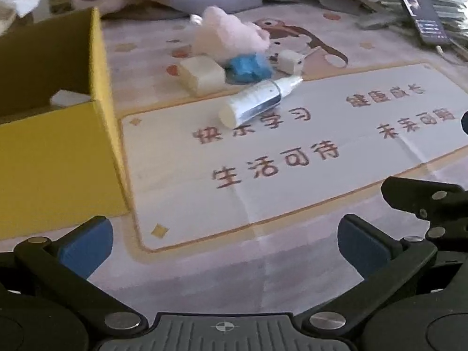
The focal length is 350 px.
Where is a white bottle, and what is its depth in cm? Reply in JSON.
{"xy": [263, 96], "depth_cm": 38.1}
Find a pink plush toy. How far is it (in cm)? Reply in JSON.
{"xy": [224, 37], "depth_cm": 43.9}
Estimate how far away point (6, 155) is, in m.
0.212
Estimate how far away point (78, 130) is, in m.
0.223
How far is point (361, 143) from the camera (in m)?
0.364
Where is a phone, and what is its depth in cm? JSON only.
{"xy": [432, 33], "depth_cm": 55.7}
